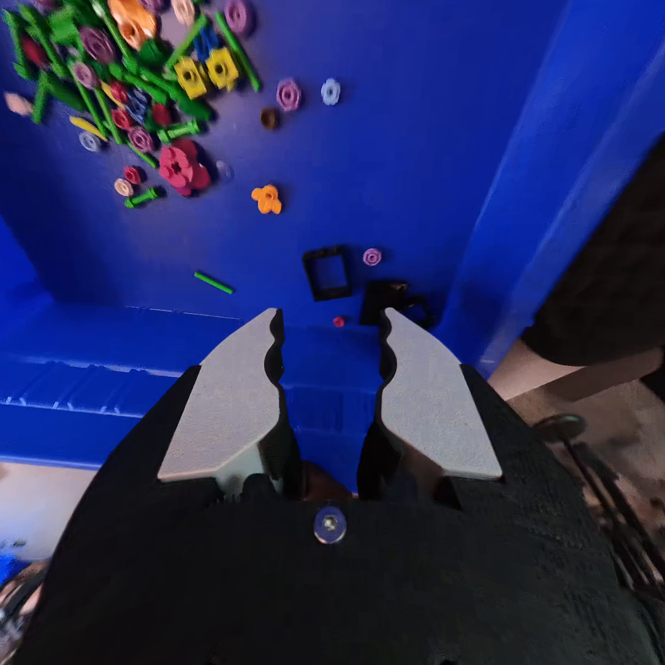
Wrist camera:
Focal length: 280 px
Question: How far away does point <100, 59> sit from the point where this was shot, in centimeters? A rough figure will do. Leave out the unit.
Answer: 11

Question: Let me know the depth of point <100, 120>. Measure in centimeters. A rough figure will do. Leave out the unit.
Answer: 12

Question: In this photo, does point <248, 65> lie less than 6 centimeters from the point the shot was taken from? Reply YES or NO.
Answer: NO.

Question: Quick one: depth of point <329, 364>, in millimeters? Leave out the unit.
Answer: 174

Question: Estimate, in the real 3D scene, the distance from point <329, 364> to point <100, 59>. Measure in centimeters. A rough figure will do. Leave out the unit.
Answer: 17

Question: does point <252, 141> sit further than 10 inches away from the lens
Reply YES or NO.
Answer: NO.

